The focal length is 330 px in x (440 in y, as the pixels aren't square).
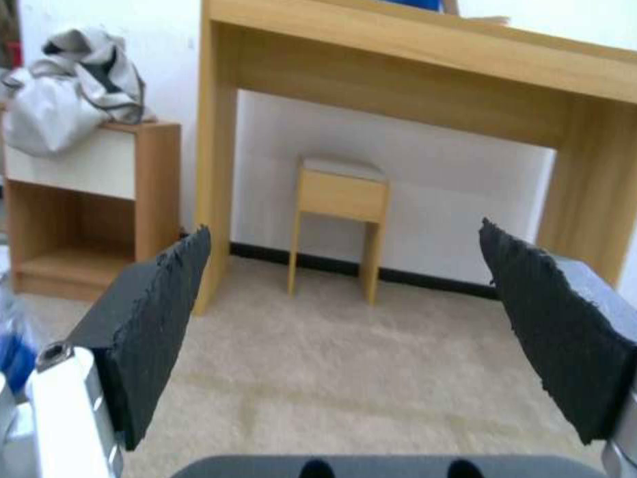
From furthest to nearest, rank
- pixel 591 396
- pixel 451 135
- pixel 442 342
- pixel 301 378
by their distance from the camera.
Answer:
pixel 451 135 → pixel 442 342 → pixel 301 378 → pixel 591 396

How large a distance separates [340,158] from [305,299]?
47.7cm

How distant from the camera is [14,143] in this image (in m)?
0.88

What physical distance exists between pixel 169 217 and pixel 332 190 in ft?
1.99

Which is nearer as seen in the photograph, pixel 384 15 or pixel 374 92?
pixel 384 15

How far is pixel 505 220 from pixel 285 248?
3.364ft

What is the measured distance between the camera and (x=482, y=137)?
57.77 inches

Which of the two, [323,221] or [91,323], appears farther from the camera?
[323,221]

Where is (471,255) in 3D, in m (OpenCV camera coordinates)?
(0.722, 0.059, 1.558)

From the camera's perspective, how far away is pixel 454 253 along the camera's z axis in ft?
5.11

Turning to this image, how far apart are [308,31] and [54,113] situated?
712 mm

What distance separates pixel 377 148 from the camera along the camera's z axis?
148.3 centimetres

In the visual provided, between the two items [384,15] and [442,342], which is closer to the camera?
[384,15]

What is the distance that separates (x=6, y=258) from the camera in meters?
1.14

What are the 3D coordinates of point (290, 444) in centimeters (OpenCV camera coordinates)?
(-6.3, 34.4, 73.7)

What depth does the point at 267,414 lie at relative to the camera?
0.80 m

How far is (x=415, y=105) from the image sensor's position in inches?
53.36

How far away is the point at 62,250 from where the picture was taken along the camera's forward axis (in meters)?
1.17

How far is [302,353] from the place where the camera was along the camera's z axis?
102.0cm

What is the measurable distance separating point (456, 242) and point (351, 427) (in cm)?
99.4

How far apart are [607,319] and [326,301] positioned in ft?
4.11

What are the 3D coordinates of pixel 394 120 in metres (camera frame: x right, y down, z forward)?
(0.335, -0.389, 1.461)

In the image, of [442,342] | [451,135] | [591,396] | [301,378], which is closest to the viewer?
[591,396]
